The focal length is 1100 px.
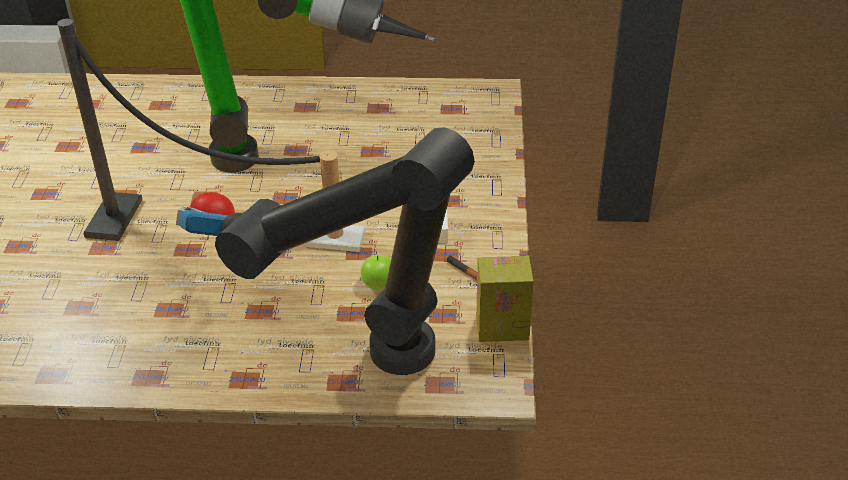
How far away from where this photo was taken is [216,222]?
5.378 ft

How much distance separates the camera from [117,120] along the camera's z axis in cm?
225.6

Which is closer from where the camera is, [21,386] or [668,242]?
[21,386]

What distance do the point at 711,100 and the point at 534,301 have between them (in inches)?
48.56

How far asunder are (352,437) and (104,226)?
102.0cm

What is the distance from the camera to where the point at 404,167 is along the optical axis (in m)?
1.441

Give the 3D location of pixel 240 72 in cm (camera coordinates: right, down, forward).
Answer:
(-67.6, -61.7, 407.1)

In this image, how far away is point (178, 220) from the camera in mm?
1694

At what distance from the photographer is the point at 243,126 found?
205.6cm

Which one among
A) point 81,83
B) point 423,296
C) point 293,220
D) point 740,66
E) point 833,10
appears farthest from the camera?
point 833,10

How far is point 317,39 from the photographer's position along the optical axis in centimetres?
398.8

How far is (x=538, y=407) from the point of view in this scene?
9.277 ft

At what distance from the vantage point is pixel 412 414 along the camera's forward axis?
1653 millimetres

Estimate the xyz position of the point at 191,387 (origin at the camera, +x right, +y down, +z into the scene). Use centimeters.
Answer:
(-35.8, 22.7, 169.9)

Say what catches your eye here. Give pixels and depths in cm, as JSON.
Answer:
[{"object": "box", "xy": [504, 298], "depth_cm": 170.4}]

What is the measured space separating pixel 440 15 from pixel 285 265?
265.3 cm

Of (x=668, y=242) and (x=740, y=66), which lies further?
(x=740, y=66)

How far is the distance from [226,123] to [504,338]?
68.2 centimetres
